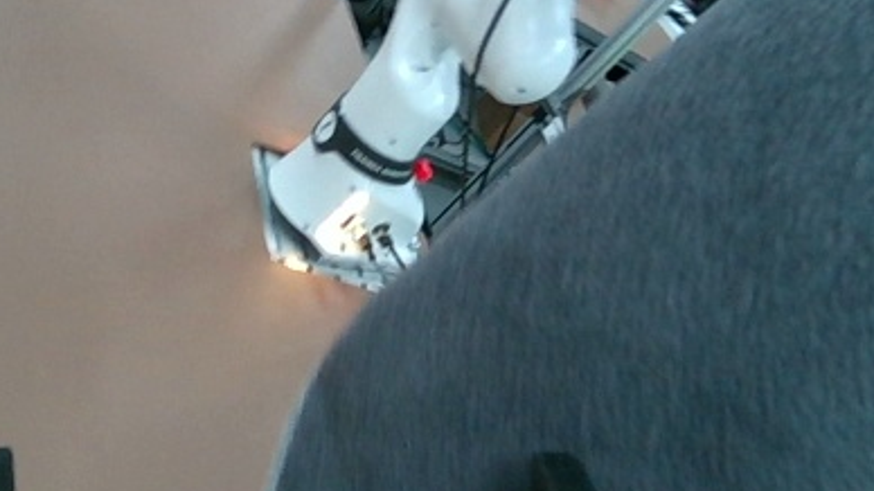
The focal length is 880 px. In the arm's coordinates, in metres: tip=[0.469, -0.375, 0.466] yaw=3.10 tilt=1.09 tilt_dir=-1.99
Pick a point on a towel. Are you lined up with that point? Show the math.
Towel: pixel (728, 329)
Spot straight below the gripper: below the picture
Gap right in the picture ≈ 0.046 m
Gap up in the picture ≈ 0.004 m
Picture right, in the arm's axes = (cos(yaw), sin(yaw)) = (cos(3.10), sin(3.10)) = (-0.999, 0.042)
Picture up, in the arm's axes = (-sin(yaw), cos(yaw)) = (-0.042, -0.999)
Move = gap right · picture right + gap up · picture up = 0.046 · (-0.999, 0.042) + 0.004 · (-0.042, -0.999) = (-0.046, -0.002) m
New position = tip + move = (0.469, -0.375) + (-0.046, -0.002) = (0.423, -0.377) m
Length of the move = √((-0.046)² + (-0.002)²) = 0.046 m
Lined up (within 0.02 m)? 0.046 ≥ 0.02, so no
